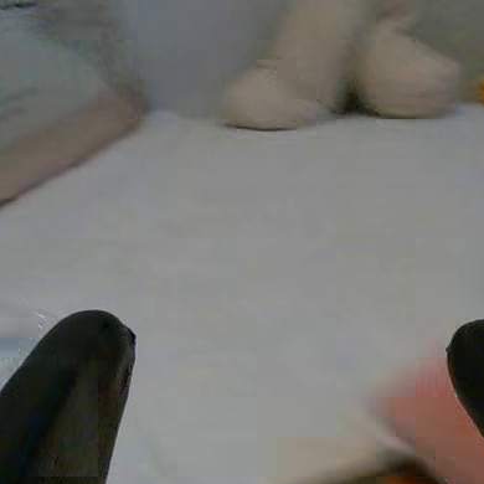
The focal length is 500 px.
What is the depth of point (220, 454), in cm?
30.4
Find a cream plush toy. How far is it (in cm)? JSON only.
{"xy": [335, 46], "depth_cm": 93.8}
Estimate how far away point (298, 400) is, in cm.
33.7
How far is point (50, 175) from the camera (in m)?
0.836
